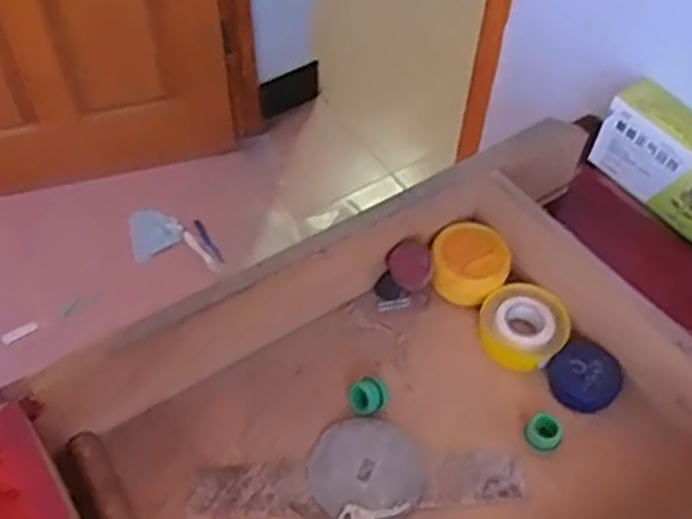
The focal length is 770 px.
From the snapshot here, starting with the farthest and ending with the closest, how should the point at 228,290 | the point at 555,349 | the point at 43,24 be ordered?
the point at 43,24
the point at 555,349
the point at 228,290

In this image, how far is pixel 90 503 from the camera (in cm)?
54.5

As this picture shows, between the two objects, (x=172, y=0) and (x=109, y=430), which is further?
(x=172, y=0)

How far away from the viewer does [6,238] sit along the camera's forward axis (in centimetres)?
193.1

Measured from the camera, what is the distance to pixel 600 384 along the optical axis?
0.626 m

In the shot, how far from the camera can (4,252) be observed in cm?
191.8

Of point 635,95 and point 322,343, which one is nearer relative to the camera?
point 322,343

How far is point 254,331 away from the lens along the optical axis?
64.3 cm

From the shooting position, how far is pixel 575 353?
2.105 ft

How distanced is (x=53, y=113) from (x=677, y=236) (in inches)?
64.78

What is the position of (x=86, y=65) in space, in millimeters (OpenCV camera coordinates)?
(-639, -477, 1870)

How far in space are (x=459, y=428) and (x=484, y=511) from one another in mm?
67

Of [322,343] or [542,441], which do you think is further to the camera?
[322,343]

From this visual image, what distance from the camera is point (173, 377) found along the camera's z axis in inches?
24.52

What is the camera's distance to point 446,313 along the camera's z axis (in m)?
0.693

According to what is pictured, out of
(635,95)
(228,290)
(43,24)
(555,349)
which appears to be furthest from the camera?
(43,24)

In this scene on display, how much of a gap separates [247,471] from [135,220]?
137.7cm

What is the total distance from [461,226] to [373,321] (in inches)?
4.58

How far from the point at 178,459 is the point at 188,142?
161.6 cm

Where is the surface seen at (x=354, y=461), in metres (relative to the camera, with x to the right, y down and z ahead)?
(0.007, 0.157, 0.598)

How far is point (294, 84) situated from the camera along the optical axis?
7.306 feet

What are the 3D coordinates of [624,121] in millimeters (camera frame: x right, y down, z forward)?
(279, -138, 781)

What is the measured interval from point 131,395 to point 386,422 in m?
0.205
